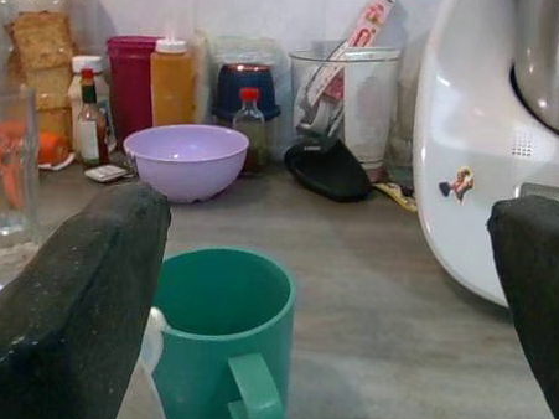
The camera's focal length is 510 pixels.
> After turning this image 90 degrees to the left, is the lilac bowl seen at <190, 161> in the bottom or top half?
bottom
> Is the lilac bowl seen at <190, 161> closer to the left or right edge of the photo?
left
